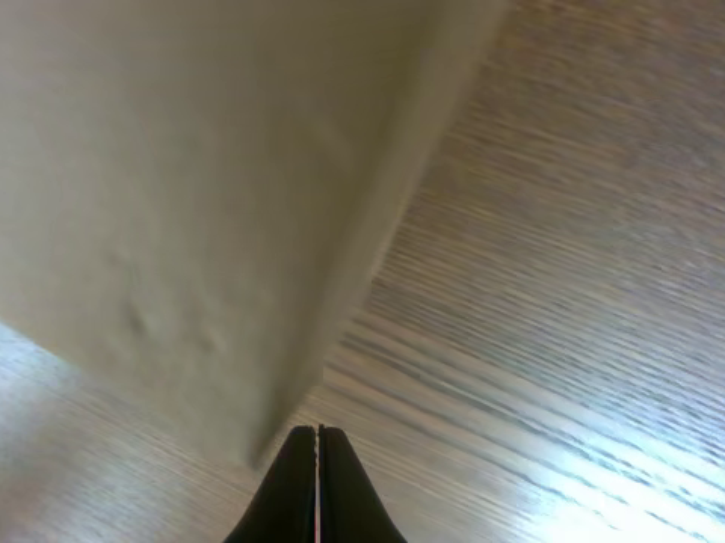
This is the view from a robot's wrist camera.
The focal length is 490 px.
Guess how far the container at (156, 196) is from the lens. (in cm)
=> About 18.6 centimeters
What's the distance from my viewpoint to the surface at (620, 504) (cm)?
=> About 17.5 centimeters
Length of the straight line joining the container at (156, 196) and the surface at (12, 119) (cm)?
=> About 7.4 centimeters
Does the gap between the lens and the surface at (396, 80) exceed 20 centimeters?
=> No
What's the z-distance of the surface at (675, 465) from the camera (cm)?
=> About 16.7 centimeters
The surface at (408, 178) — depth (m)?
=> About 0.160 meters
